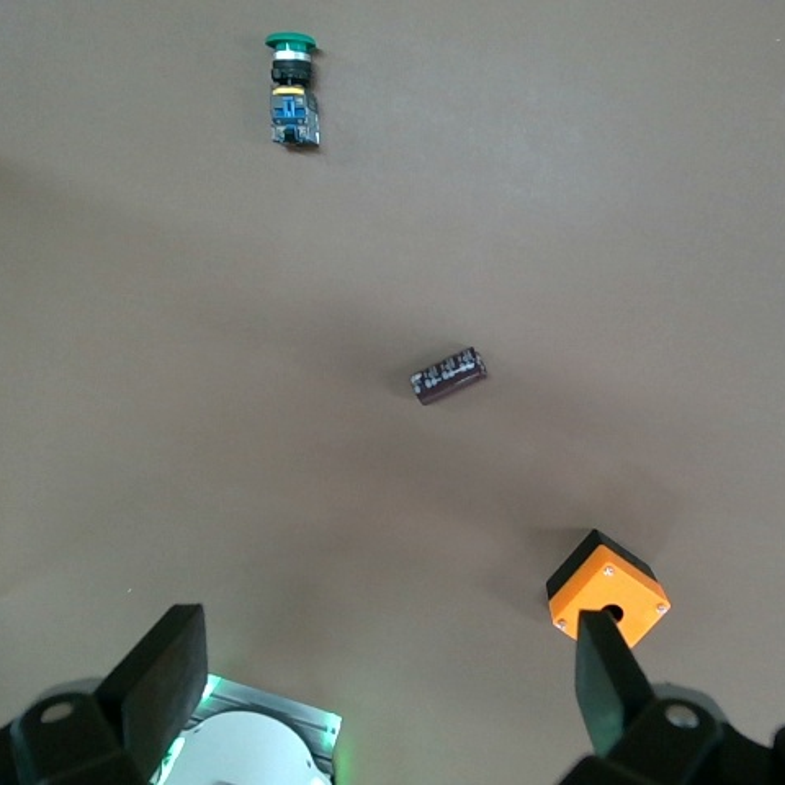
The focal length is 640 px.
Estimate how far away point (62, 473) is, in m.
0.61
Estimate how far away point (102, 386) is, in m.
0.59
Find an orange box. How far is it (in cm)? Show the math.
Position in the image: (605, 591)
Opposite edges: (564, 563), (645, 634)
Apparent size = √((645 - 564)² + (634 - 563)²) = 108 px
Actual size ≈ 9.2 cm
Distance from the camera = focal length · actual size / apparent size = 640 · 9.2 / 108 = 54.5 cm
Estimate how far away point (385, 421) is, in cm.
58.1
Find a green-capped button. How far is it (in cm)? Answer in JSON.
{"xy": [293, 90], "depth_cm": 47.9}
